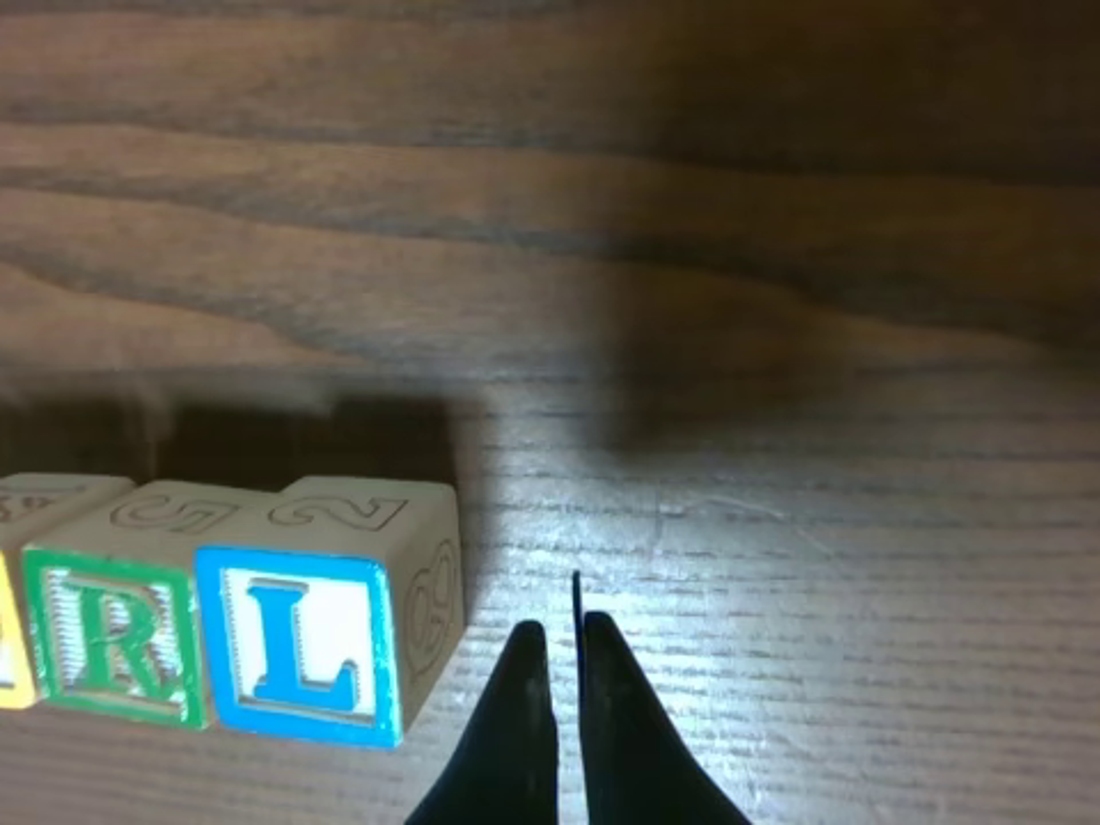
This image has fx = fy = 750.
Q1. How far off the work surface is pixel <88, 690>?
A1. It's 1.2 inches up.

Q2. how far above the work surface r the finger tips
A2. The drop is 1.3 inches.

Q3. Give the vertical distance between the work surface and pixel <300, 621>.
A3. Its height is 1.2 inches.

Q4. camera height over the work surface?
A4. It's 4.5 inches up.

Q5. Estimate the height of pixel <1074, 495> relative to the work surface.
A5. It's 0.0 inches up.

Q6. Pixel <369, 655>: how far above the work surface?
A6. Its height is 1.1 inches.

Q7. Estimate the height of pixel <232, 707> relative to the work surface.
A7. Its height is 1.2 inches.

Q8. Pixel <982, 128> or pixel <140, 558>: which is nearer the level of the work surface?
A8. Pixel <982, 128> is lower.

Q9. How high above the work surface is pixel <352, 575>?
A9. It's 1.2 inches up.

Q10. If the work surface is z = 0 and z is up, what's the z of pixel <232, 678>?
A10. It's 1.2 inches up.

